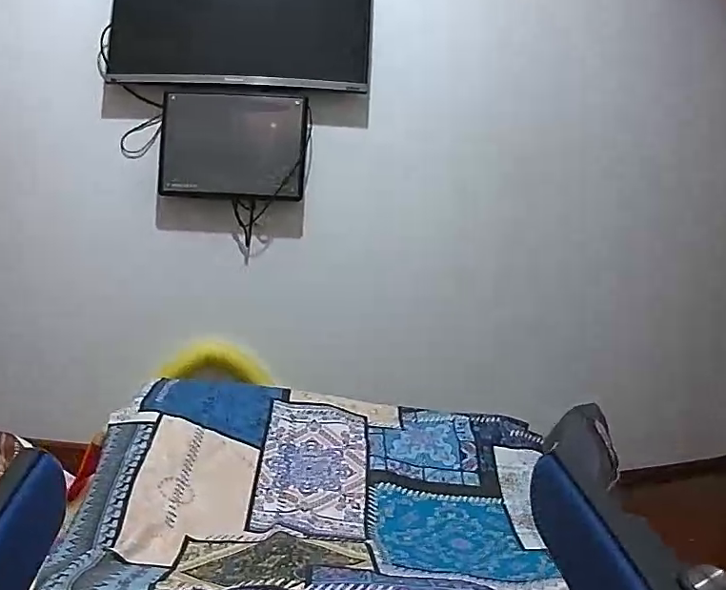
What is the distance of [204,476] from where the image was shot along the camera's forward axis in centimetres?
80.4

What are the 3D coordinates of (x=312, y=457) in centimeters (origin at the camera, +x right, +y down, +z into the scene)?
(-7.7, 26.0, 91.3)

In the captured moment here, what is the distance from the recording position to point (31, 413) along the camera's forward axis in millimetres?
1593

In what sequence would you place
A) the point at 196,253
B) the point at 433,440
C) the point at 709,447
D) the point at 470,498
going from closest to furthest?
the point at 470,498
the point at 433,440
the point at 196,253
the point at 709,447

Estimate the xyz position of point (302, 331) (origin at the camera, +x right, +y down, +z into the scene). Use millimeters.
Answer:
(-176, 106, 1705)

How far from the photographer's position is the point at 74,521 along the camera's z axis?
2.208ft

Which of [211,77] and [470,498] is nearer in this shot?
[470,498]

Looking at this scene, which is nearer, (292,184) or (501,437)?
(501,437)

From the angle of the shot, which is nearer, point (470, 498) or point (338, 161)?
point (470, 498)

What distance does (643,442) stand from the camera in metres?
2.00

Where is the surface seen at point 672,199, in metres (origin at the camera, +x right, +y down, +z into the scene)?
(1.104, -0.330, 1.853)

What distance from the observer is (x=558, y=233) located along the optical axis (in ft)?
5.88

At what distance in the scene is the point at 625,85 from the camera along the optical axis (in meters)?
1.76

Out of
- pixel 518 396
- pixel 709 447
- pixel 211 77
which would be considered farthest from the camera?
pixel 709 447

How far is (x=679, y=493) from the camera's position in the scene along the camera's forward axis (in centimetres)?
193.5

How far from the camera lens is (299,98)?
5.015 feet

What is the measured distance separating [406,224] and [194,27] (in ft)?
2.71

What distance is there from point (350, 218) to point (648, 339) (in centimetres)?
115.5

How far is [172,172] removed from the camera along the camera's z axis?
1.49 metres

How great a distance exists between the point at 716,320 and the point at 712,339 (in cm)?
7.5

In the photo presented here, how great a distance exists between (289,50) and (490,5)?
665mm

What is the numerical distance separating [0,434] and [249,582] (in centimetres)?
77.9

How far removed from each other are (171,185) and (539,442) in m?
1.12
